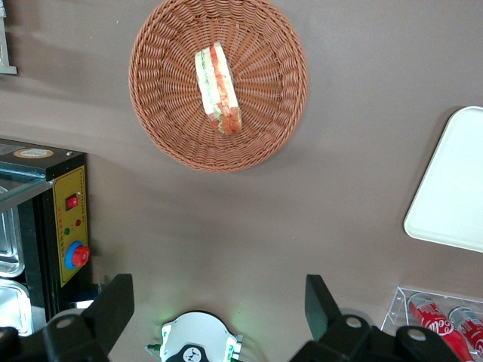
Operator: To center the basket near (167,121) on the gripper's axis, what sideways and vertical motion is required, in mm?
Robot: left: 126 millimeters, up: 104 millimeters
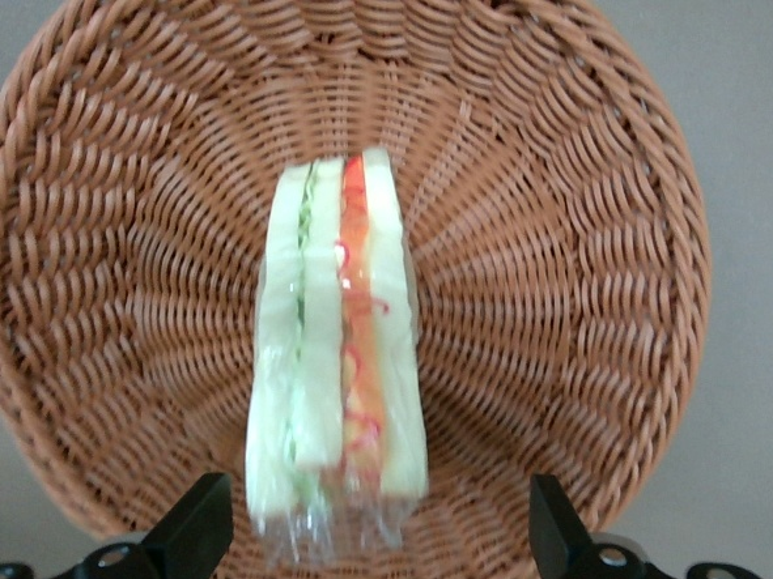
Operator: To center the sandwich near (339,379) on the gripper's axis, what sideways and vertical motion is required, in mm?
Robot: left: 11 millimeters, up: 38 millimeters
